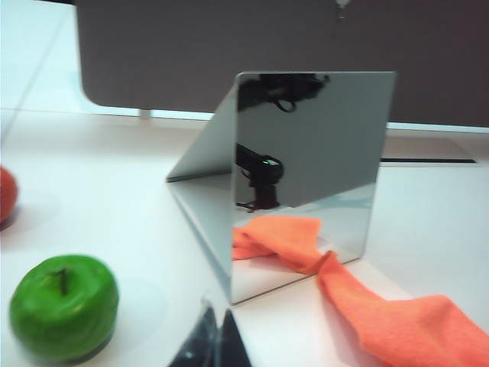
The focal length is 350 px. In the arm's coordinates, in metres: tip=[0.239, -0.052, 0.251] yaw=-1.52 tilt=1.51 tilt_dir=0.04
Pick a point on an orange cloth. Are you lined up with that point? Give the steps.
Orange cloth: pixel (405, 320)
Going straight down, the gripper lands: below the image
Error right in the image ≈ 0.179 m
Error up in the image ≈ 0.145 m
Image right, in the arm's axes = (cos(yaw), sin(yaw)) = (cos(-1.52), sin(-1.52)) = (0.051, -0.999)
Image up, in the arm's axes = (-sin(yaw), cos(yaw)) = (0.999, 0.051)
Move = error right × image right + error up × image up = 0.179 × (0.051, -0.999) + 0.145 × (0.999, 0.051) = (0.154, -0.171) m
Goal = tip + move = (0.239, -0.052) + (0.154, -0.171) = (0.393, -0.223) m
Length of the move = √(0.154² + (-0.171)²) = 0.230 m
Lined up (within 0.02 m)? 0.230 ≥ 0.02, so no
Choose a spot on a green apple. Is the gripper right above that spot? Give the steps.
Green apple: pixel (64, 306)
Going straight down, the gripper lands: below the image
Error right in the image ≈ -0.110 m
Error up in the image ≈ 0.110 m
Image right, in the arm's axes = (cos(yaw), sin(yaw)) = (cos(-1.52), sin(-1.52)) = (0.051, -0.999)
Image up, in the arm's axes = (-sin(yaw), cos(yaw)) = (0.999, 0.051)
Move = error right × image right + error up × image up = -0.110 × (0.051, -0.999) + 0.110 × (0.999, 0.051) = (0.104, 0.116) m
Goal = tip + move = (0.239, -0.052) + (0.104, 0.116) = (0.343, 0.064) m
Length of the move = √(0.104² + 0.116²) = 0.156 m
Lined up (within 0.02 m)? 0.156 ≥ 0.02, so no
